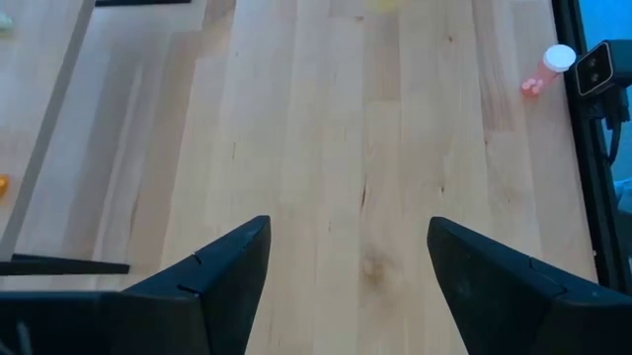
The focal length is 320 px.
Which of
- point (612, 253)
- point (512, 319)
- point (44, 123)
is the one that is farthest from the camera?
point (612, 253)

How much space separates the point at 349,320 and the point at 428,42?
0.356m

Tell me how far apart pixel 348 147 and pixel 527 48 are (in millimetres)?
257

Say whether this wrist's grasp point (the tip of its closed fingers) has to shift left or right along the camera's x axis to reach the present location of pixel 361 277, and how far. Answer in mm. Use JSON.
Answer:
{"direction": "right", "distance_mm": 37}

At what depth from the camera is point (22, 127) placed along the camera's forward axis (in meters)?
0.282

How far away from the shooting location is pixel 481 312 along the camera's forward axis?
0.251 ft

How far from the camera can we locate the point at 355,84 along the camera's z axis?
41.2cm

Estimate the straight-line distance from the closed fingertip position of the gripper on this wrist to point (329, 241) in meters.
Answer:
0.258

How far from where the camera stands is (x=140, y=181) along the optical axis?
41.7cm

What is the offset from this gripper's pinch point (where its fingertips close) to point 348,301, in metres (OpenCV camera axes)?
(0.022, 0.110, 0.233)

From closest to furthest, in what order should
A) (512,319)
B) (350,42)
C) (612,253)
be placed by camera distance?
(512,319) < (612,253) < (350,42)

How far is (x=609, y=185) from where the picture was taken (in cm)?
33.1

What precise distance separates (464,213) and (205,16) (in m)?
0.457

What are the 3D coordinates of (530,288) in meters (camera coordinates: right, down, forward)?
(0.041, 0.021, 0.061)

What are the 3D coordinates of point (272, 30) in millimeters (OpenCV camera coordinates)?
(-67, -217, 457)

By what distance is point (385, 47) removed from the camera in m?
0.422

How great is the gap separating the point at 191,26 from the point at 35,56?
226 mm

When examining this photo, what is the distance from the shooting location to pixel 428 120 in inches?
15.17

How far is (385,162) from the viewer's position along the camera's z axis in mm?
379

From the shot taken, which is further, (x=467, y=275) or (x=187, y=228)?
(x=187, y=228)

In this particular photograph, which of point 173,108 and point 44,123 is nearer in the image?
point 44,123

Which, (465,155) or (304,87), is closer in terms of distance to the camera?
(465,155)

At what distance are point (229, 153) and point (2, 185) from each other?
0.213 m

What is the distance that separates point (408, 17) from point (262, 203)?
0.317 metres

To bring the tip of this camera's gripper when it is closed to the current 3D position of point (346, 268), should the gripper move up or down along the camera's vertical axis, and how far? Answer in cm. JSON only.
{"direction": "down", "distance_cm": 7.8}

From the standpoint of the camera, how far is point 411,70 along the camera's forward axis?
40.7cm

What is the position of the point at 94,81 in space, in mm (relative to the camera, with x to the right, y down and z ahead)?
(-336, -150, 474)
